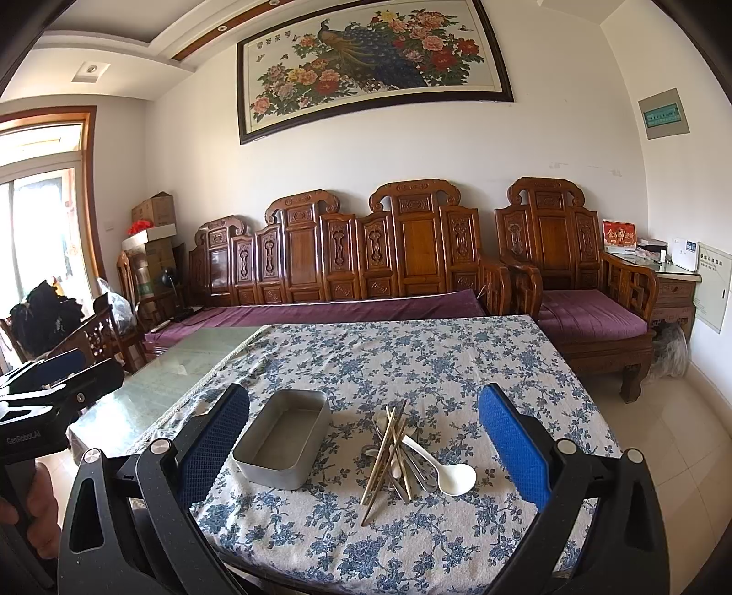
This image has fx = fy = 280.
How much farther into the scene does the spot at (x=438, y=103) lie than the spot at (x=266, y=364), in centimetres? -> 51
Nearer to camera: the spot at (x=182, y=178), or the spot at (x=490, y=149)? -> spot at (x=490, y=149)
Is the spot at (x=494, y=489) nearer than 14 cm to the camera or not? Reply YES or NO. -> NO
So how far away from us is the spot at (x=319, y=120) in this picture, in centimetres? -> 147
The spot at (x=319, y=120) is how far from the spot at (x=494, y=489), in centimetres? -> 191
